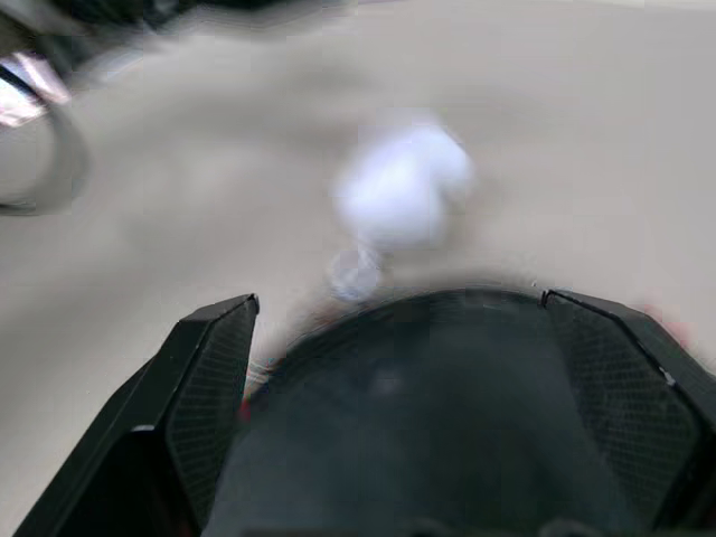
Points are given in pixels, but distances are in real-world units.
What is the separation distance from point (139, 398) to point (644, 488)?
77mm

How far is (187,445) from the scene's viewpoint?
0.210 ft

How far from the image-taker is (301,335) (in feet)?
0.658

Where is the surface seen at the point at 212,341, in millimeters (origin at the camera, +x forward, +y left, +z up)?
(75, 24, -12)

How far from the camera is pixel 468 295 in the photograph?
19.3 centimetres

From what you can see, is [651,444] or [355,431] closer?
[651,444]

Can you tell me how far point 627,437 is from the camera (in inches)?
2.84

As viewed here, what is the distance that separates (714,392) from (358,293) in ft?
0.504

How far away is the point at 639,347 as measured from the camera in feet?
0.228

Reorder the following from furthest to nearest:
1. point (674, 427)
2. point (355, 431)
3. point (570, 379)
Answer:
point (355, 431) > point (570, 379) > point (674, 427)

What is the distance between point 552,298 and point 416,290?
10.3cm

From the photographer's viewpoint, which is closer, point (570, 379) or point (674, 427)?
point (674, 427)

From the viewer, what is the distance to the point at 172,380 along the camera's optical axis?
0.064 metres

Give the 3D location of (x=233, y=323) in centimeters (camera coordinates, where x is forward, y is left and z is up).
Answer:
(8.7, 2.3, -1.1)

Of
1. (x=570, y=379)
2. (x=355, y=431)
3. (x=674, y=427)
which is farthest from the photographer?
(x=355, y=431)

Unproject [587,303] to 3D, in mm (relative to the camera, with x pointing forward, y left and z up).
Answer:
(86, -46, -7)

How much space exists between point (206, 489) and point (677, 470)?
70 millimetres

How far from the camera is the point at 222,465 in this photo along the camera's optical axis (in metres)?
0.079

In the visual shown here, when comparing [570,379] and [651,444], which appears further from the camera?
[570,379]

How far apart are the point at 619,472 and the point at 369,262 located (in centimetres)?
15.1

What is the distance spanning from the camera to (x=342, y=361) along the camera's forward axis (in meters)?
0.189

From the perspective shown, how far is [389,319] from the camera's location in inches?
7.71
